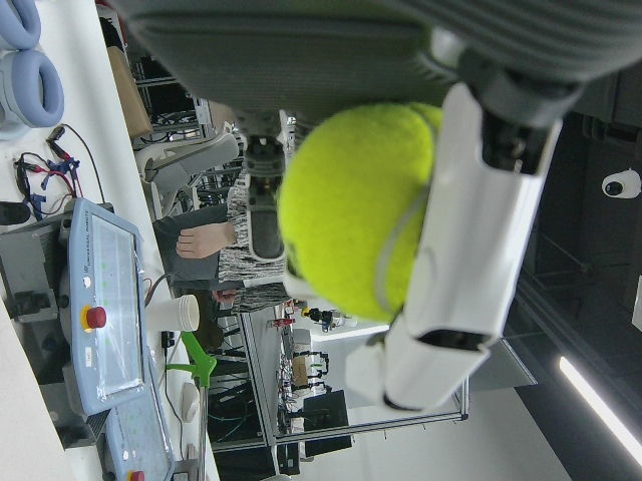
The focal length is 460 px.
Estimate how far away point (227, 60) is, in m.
0.09
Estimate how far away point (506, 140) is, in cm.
7.2
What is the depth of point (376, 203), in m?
0.10
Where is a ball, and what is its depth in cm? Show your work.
Location: (353, 194)
Edge pixels: (334, 303), (369, 105)
Apparent span = √((369 - 334)² + (303 - 105)²) = 201 px
Actual span ≈ 4.7 cm
Depth = focal length × actual span / apparent span = 460 × 4.7 / 201 = 10.8 cm
